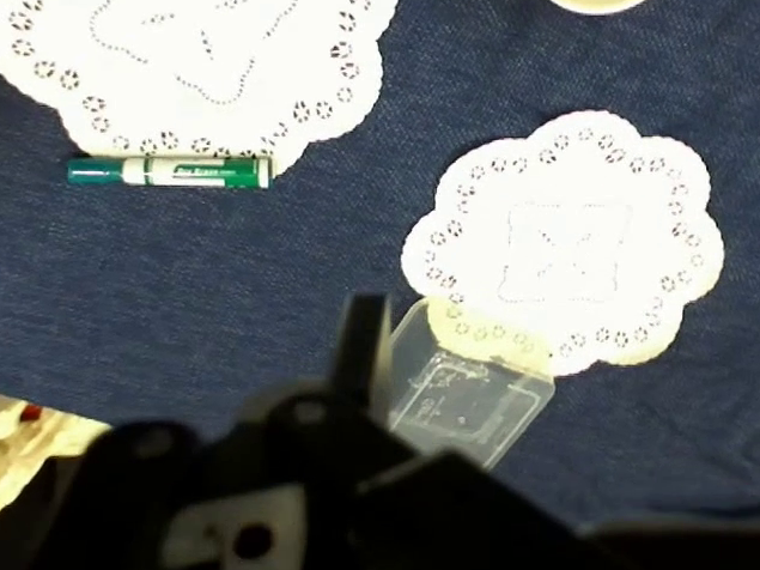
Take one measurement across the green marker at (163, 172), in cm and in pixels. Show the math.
Physical span: about 13.2 cm
Edge pixels: (67, 172), (272, 172)
Span in pixels = 272 - 67 = 205 px
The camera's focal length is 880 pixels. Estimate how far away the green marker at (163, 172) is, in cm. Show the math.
Depth = focal length * physical span / span in pixels = 880 * 13.2 / 205 = 56.7 cm
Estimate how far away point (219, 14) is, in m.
0.545
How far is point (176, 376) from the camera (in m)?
0.701
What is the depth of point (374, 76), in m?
0.589
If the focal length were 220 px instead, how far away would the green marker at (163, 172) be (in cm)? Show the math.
Depth = focal length * physical span / span in pixels = 220 * 13.2 / 205 = 14.2 cm
